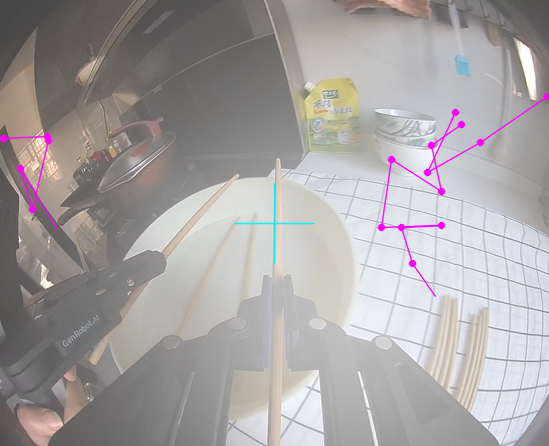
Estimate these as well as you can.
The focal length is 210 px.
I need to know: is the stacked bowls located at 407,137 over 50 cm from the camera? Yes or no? no
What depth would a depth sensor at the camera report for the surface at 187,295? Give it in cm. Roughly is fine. 24 cm
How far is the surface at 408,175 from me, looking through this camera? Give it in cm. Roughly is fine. 34 cm
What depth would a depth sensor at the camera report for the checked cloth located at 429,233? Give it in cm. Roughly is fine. 24 cm
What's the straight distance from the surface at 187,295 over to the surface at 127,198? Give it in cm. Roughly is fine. 21 cm
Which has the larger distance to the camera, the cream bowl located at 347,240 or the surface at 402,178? the surface at 402,178
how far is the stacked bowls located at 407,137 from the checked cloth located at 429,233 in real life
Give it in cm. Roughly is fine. 16 cm
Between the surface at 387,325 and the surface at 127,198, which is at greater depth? the surface at 127,198
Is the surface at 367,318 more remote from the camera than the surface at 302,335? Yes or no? yes
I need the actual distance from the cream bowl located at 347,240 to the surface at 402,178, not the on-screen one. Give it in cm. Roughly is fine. 27 cm
